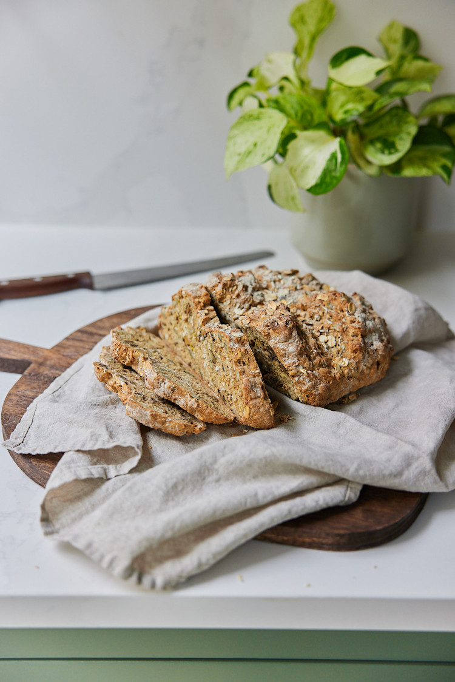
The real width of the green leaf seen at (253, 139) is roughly 5.6 centimeters.
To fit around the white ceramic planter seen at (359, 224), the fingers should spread 15.8 centimeters.
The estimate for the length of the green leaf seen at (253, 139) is 8.9 centimeters.
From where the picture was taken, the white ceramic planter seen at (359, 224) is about 102.6 centimeters away.
